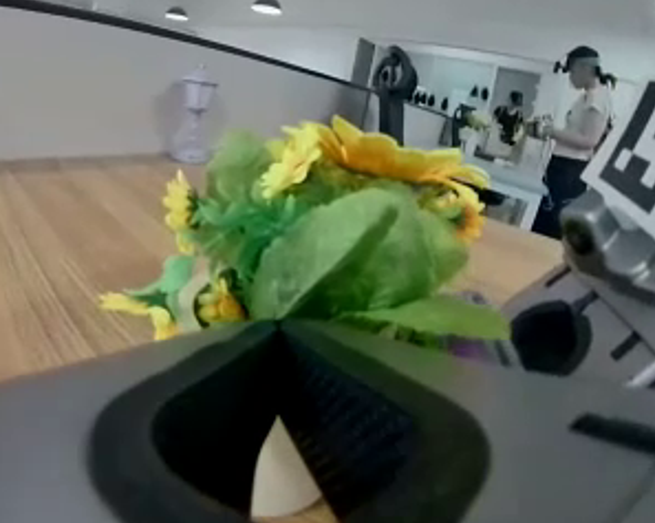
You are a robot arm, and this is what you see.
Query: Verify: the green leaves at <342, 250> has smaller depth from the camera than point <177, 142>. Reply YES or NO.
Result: YES.
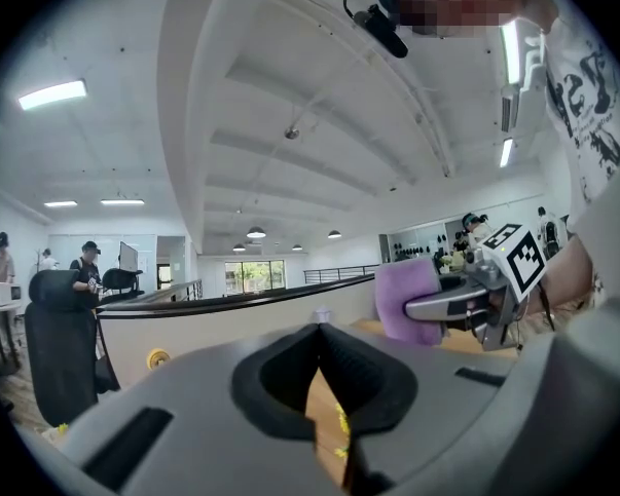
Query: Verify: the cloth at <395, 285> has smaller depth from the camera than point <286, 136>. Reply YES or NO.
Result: YES.
